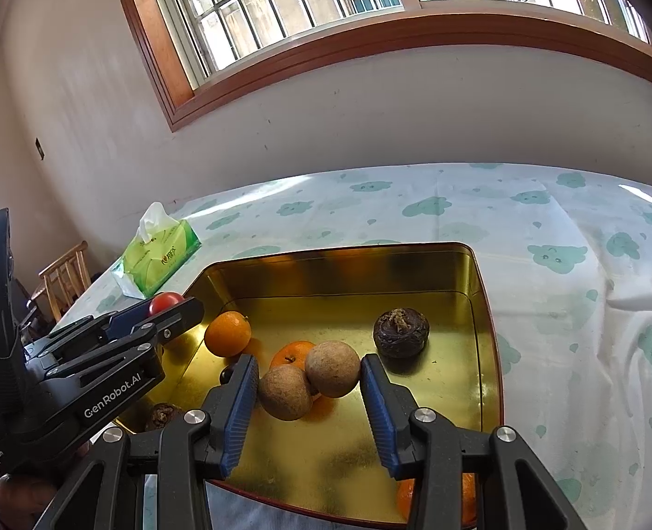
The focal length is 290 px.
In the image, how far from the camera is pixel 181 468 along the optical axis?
0.049m

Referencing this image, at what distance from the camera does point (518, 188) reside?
32.6 centimetres

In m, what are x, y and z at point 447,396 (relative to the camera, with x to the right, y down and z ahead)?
(0.076, 0.078, 0.149)

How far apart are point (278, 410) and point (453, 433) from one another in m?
0.068

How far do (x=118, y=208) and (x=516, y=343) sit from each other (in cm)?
164.0

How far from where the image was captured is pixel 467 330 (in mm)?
183

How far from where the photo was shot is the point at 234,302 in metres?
0.281

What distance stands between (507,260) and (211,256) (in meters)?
0.374

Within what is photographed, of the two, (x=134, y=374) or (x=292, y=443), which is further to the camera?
(x=292, y=443)

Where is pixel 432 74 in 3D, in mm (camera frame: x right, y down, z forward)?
(208, -370, 433)

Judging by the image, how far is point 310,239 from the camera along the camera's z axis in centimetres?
34.9

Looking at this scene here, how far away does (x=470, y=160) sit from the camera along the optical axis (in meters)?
0.507

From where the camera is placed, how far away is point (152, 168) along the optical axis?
2.974ft

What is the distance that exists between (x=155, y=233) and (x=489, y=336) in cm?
41.5

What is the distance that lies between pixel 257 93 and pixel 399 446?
735 millimetres

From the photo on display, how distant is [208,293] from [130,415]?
0.138 metres

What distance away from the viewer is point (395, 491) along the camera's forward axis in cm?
11.2

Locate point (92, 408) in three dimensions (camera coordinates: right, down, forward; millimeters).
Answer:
(-90, 54, 72)

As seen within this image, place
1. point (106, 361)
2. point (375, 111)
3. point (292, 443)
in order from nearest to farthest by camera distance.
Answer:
point (106, 361) → point (292, 443) → point (375, 111)

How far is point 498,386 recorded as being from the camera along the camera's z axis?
0.329 ft

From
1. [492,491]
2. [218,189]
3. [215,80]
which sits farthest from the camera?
[218,189]

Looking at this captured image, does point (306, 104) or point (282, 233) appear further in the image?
point (306, 104)

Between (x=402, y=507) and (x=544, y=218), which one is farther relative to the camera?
(x=544, y=218)
